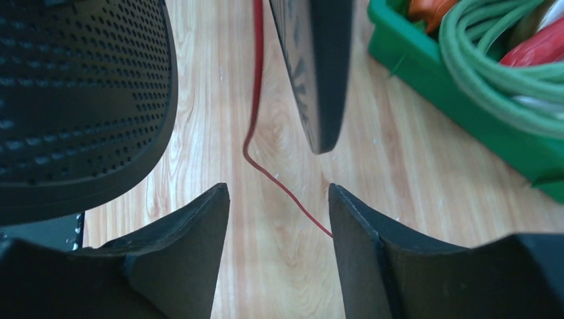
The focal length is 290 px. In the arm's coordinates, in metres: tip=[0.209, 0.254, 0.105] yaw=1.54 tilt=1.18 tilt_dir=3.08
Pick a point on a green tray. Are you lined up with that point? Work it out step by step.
Green tray: pixel (402, 46)
Spot straight below the gripper: (266, 212)
Offset right in the image ≈ 0.104 m
Offset up in the image ≈ 0.120 m
Image right, in the arm's axes = (cos(yaw), sin(yaw)) = (cos(1.54), sin(1.54)) = (0.031, 1.000)
Image up, in the arm's axes = (-sin(yaw), cos(yaw)) = (-1.000, 0.031)
Move = offset right × image right + offset up × image up = 0.104 × (0.031, 1.000) + 0.120 × (-1.000, 0.031) = (-0.117, 0.108) m
New position = tip + move = (0.209, 0.254) + (-0.117, 0.108) = (0.092, 0.362) m
Length of the move = √((-0.117)² + 0.108²) = 0.159 m
Lined up (within 0.02 m)? 0.159 ≥ 0.02, so no
